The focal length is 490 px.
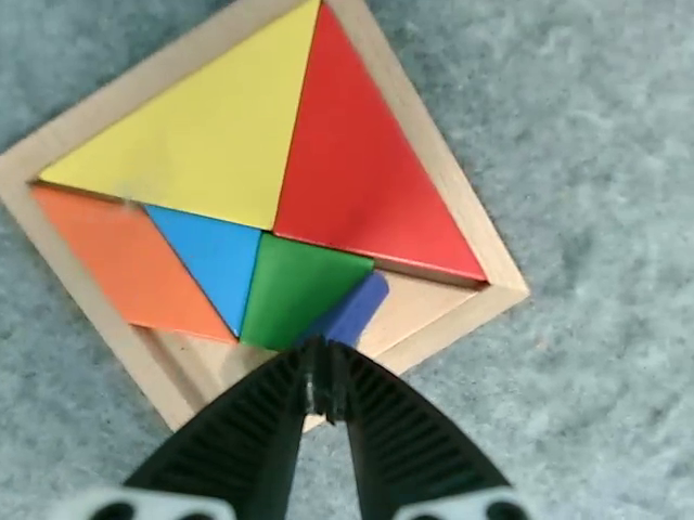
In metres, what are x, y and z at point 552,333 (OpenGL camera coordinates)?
(0.066, -0.025, -0.167)

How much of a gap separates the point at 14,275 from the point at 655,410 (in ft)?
0.72

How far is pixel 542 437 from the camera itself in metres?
0.17

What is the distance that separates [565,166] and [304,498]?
143mm

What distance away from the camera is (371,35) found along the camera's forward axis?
0.464 ft

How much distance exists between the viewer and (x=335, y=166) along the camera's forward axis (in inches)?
5.70

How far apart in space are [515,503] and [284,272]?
0.303 ft

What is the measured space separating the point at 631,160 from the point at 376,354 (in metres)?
0.10

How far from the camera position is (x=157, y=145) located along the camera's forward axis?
14.1 cm

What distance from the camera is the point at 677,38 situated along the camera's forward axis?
15.5 centimetres

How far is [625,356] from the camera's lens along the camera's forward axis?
170 millimetres

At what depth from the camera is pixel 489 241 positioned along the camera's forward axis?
153mm

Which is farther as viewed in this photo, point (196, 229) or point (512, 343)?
point (512, 343)

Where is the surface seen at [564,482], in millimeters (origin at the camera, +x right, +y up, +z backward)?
(73, -80, -176)

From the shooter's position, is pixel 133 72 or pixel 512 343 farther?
pixel 512 343

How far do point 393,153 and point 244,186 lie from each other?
0.148ft

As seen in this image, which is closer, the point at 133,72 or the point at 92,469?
the point at 133,72

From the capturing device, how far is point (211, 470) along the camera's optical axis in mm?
82

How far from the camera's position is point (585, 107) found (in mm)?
156

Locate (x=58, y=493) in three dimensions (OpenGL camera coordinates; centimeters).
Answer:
(-10.2, -7.9, -16.6)
